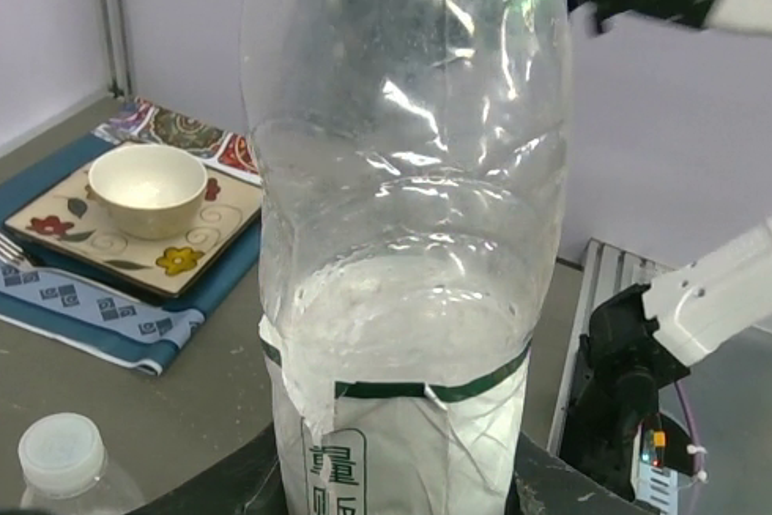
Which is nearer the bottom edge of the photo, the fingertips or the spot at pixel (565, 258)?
The fingertips

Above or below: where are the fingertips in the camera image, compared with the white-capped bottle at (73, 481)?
Above

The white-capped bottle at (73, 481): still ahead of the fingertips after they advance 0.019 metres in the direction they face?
Yes

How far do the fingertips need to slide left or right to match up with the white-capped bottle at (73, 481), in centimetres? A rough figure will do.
14 left

